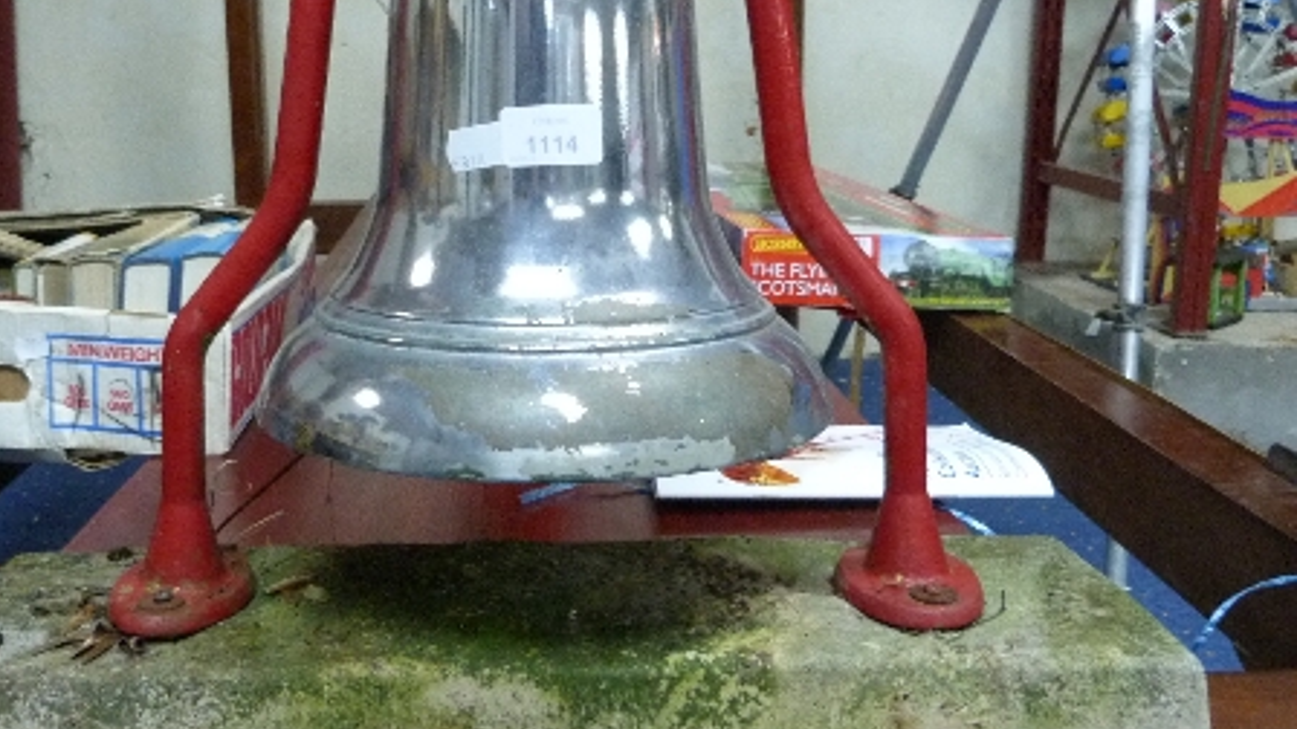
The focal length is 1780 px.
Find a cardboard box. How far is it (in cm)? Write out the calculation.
Pixel: (878, 232)
Endpoints: (716, 212), (1014, 276)
Apparent size = sqrt((1014 - 716)^2 + (276 - 212)^2) = 305 px
Actual size: about 28.1 cm
Distance = focal length * actual size / apparent size = 1780 * 28.1 / 305 = 164.0 cm
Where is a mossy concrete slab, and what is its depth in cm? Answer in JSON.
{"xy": [554, 666], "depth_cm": 83.1}
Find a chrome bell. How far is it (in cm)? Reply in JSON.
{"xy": [545, 244], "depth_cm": 84.4}
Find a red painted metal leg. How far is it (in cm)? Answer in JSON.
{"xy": [186, 516], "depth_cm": 89.2}
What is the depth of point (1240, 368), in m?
2.27
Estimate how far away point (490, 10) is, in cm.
84.4
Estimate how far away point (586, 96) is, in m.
0.85
